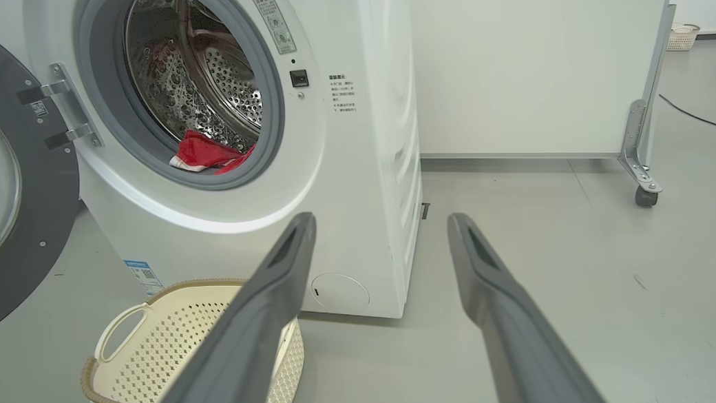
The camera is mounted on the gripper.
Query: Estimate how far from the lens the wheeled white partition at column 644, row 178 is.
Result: The camera is 79.3 cm from the wheeled white partition at column 644, row 178.
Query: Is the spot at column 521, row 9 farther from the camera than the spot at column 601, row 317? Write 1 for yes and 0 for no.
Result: 1
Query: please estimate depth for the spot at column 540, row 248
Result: That's 72.0 cm.
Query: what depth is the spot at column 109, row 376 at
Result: The depth is 47.0 cm.
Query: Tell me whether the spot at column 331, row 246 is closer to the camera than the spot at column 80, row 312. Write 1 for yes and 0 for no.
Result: 1
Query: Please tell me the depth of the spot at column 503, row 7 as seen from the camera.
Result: Roughly 81.1 cm.
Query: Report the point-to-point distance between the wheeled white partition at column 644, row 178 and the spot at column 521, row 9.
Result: It comes to 50.6 cm.
